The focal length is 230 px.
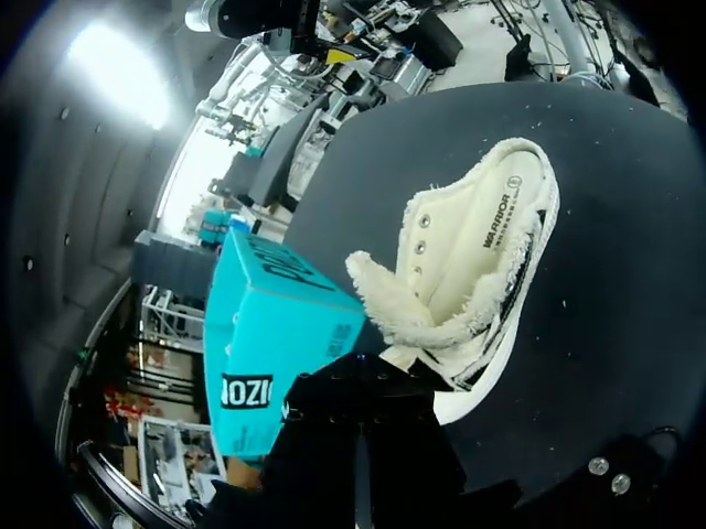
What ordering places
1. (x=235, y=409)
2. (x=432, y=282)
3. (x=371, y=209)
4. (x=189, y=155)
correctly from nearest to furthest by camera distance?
(x=432, y=282), (x=235, y=409), (x=371, y=209), (x=189, y=155)

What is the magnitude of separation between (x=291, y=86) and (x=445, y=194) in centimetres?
401.8

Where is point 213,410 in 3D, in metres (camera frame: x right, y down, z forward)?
(-0.253, 0.243, 0.291)

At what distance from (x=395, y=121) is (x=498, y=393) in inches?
17.92

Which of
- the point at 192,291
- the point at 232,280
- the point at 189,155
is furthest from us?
the point at 189,155

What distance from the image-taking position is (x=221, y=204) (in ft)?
13.084

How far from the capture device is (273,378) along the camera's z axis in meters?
0.239

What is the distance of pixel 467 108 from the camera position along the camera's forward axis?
253 millimetres

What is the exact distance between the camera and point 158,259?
3.821 feet

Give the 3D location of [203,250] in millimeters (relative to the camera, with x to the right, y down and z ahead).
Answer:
(-1103, -140, 1385)

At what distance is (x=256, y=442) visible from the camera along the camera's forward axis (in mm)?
250

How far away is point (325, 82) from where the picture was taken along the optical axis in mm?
2887

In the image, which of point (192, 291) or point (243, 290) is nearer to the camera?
point (243, 290)

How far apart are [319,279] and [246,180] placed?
6.333 feet

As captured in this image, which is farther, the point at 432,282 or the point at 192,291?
the point at 192,291

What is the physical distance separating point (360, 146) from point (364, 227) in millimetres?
222

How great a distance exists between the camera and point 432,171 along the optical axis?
0.279 m

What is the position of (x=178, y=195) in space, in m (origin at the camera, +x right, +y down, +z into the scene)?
(-3.593, -1.486, 3.418)

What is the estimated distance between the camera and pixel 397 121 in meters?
0.375

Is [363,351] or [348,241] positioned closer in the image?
[363,351]

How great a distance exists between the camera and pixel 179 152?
10.276ft

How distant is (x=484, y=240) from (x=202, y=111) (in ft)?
4.995

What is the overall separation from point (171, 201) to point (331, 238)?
489.6 cm
